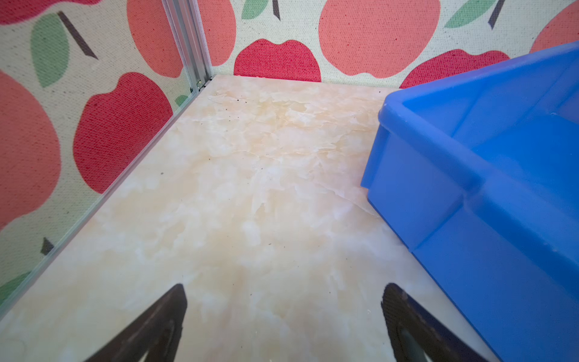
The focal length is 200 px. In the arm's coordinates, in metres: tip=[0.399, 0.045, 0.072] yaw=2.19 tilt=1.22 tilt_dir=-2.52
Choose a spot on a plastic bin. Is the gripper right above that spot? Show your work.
Plastic bin: at (471, 179)
Spot straight below the gripper: (286, 322)
Error right in the picture: about 0.092 m
Error up in the picture: about 0.038 m
Picture right, in the arm's axes = (cos(yaw), sin(yaw)) = (cos(2.19), sin(2.19)) = (-0.580, 0.814)
Picture up, in the arm's axes = (-sin(yaw), cos(yaw)) = (-0.814, -0.580)
Move = error right * picture right + error up * picture up = 0.092 * (-0.580, 0.814) + 0.038 * (-0.814, -0.580) = (-0.084, 0.053) m
Goal = tip + move = (0.399, 0.045) + (-0.084, 0.053) = (0.315, 0.098) m
Distance to move = sqrt((-0.084)^2 + 0.053^2) = 0.099 m
Lined up (within 0.02 m)? 0.099 >= 0.02, so no
